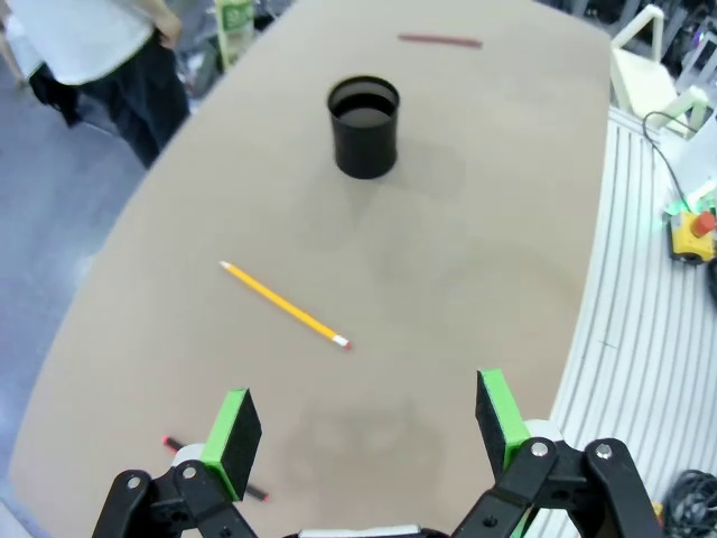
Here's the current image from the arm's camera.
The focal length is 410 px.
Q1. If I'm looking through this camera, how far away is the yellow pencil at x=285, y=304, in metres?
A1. 0.446 m

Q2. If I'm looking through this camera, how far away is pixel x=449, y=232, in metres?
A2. 0.473 m

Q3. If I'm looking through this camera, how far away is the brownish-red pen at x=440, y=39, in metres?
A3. 0.597 m

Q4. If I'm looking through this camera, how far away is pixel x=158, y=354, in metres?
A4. 0.436 m

